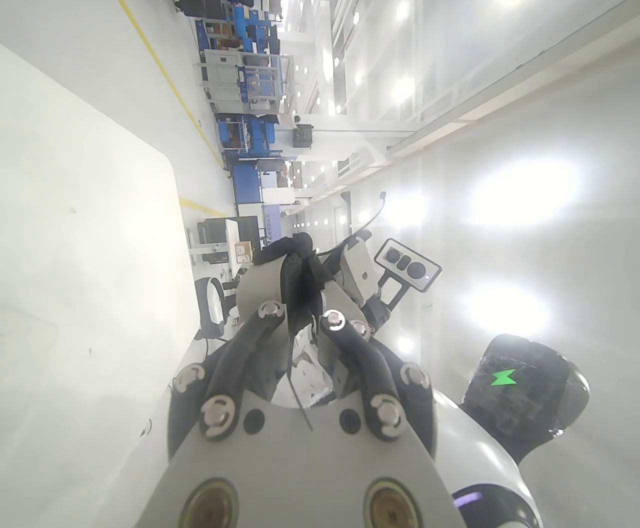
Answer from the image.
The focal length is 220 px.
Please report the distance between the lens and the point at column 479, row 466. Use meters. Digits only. 0.356
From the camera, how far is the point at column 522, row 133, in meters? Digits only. 3.103
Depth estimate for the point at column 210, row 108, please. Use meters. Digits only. 4.821
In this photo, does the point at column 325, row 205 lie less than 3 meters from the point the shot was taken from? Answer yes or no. no
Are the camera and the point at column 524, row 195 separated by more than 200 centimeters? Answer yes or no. yes
